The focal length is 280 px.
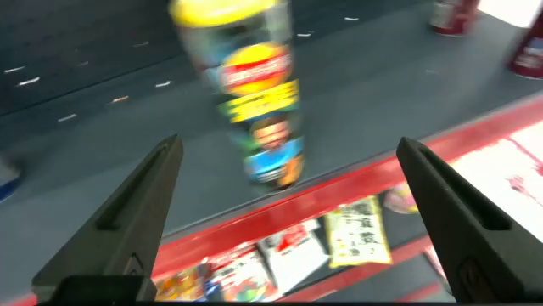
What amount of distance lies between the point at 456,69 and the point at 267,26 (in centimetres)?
36.6

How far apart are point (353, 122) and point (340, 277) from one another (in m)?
0.440

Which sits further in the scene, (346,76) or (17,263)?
(346,76)

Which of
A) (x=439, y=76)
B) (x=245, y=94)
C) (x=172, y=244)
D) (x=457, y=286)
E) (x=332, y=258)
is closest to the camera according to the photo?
(x=457, y=286)

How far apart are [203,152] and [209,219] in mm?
109

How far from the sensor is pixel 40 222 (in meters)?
0.379

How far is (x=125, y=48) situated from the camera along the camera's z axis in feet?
1.459

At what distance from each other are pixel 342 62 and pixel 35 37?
46.8 centimetres

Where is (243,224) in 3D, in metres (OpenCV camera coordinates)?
(-0.032, 0.078, 0.323)

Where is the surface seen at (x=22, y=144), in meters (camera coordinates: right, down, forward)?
(-0.447, -0.022, 0.501)

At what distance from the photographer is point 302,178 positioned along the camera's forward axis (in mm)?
332

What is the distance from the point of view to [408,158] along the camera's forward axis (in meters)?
0.117

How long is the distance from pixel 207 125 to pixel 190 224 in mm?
166

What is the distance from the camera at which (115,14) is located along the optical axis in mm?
407

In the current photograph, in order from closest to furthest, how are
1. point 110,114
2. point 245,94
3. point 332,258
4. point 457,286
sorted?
point 457,286 < point 245,94 < point 110,114 < point 332,258

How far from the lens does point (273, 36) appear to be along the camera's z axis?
184 millimetres

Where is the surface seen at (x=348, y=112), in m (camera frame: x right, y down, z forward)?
(0.109, -0.063, 0.392)

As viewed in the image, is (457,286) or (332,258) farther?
(332,258)

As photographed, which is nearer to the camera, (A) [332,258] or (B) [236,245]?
(B) [236,245]

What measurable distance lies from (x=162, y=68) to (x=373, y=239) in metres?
0.589

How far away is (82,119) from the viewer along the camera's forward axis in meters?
0.503

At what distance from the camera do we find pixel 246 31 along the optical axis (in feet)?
0.574

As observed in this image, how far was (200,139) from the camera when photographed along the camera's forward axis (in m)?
0.414
